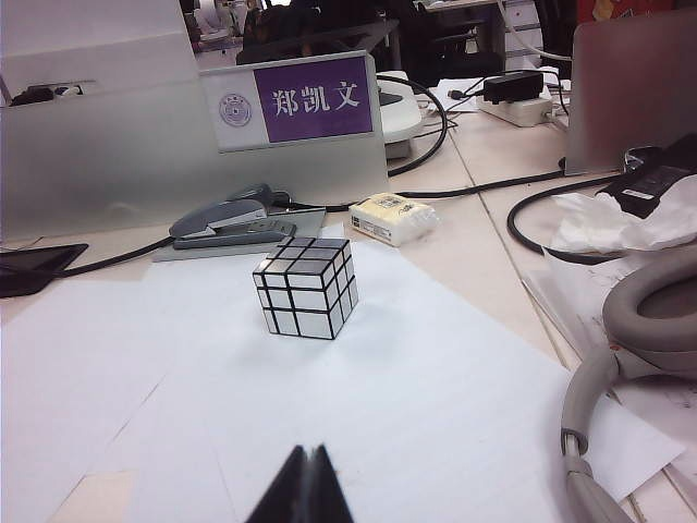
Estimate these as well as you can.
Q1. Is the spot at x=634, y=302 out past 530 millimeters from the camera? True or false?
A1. false

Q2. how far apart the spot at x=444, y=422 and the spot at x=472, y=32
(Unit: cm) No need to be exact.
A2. 365 centimeters

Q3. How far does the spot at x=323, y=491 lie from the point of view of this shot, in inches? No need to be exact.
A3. 3 inches

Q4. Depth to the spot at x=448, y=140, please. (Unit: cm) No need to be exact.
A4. 78 centimeters

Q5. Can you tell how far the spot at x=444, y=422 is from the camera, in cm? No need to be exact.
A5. 29 centimeters

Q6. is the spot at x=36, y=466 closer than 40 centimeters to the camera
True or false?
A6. true

